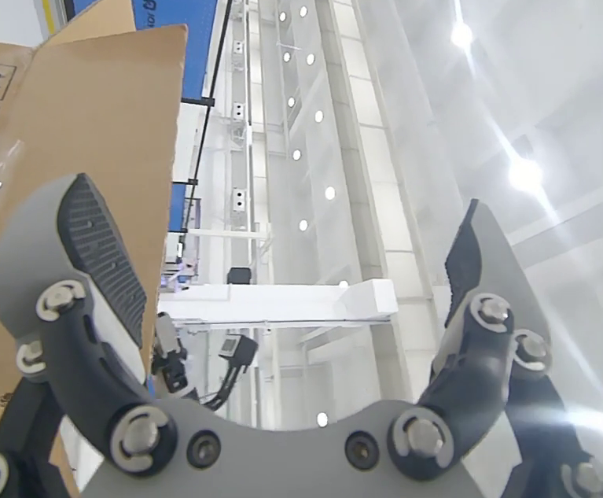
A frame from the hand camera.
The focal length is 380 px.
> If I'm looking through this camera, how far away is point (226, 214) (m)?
Roughly 7.124 metres.
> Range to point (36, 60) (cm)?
Point (36, 60) sits about 24.2 centimetres away.
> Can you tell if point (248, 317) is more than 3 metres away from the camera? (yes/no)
Yes
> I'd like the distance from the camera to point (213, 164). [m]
It's 7.096 metres away.
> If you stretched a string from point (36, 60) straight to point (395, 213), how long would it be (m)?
I get 5.758 metres.
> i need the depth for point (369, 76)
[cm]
Its depth is about 606.2 centimetres.
